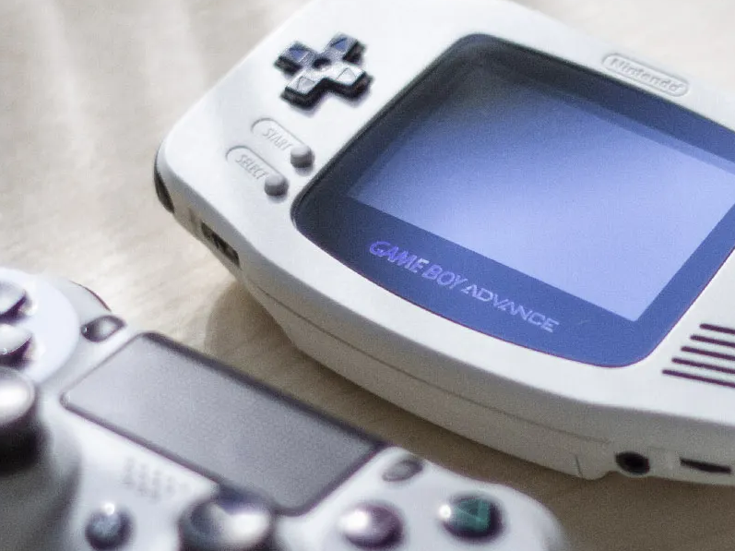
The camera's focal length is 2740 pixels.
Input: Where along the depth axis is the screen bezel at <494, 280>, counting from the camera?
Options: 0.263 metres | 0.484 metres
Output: 0.484 metres
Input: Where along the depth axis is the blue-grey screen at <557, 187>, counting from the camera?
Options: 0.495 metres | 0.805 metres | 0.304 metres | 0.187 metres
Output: 0.495 metres
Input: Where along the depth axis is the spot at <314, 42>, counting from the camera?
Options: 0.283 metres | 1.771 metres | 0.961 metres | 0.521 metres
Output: 0.521 metres
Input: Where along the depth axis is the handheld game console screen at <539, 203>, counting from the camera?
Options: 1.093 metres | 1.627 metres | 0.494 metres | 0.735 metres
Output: 0.494 metres
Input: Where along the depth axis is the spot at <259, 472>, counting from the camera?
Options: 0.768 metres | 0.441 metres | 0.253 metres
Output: 0.441 metres
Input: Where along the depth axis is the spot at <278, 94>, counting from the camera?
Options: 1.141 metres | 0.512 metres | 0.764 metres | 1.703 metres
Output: 0.512 metres
